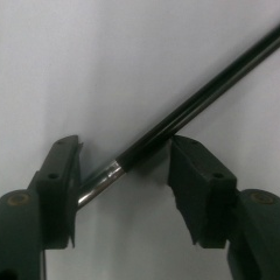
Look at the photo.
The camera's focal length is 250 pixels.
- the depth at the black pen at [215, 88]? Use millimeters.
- 108 millimeters
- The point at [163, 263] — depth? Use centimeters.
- 11.6 centimeters
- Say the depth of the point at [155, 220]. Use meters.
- 0.112 meters
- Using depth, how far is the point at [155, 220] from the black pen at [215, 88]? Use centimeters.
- 6.1 centimeters
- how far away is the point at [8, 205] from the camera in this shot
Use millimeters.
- 56 millimeters
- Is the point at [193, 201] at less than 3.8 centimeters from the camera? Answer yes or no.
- no
